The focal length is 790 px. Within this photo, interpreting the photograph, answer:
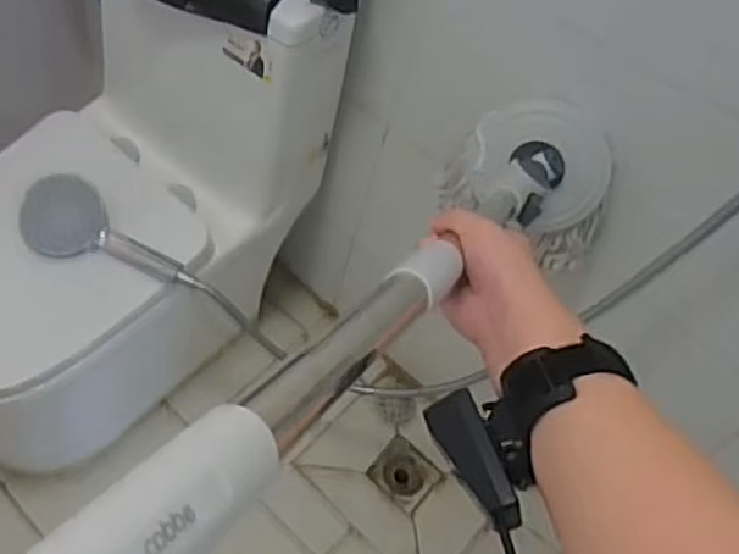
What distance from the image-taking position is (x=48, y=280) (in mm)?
1145

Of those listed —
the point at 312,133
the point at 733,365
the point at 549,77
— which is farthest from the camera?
the point at 312,133

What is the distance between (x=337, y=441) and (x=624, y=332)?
565mm

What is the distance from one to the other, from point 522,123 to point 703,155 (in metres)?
0.188

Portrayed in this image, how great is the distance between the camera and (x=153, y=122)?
1208 mm

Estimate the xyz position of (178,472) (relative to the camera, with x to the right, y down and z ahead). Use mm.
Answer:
(-50, 51, 207)

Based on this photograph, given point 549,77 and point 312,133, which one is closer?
point 549,77

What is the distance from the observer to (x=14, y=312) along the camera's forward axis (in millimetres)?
1105

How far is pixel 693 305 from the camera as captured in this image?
103.0 cm

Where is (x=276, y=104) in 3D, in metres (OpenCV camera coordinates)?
(-0.124, -0.229, 1.022)

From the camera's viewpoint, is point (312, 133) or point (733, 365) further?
point (312, 133)

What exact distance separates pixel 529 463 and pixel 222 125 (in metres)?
0.849

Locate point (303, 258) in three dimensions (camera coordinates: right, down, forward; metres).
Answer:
(-0.127, -0.037, 1.466)

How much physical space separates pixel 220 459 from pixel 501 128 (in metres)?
0.788

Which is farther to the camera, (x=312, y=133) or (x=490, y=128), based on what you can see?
(x=312, y=133)

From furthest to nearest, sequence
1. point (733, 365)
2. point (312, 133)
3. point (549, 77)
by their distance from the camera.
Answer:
point (312, 133), point (733, 365), point (549, 77)

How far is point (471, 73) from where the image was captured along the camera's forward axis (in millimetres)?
1024

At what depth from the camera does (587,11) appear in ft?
2.869

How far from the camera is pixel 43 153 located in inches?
47.17

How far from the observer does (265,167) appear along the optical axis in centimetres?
111.0

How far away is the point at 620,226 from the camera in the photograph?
968 millimetres

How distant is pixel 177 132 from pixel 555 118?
0.572 metres

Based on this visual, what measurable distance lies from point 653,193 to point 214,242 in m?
0.604
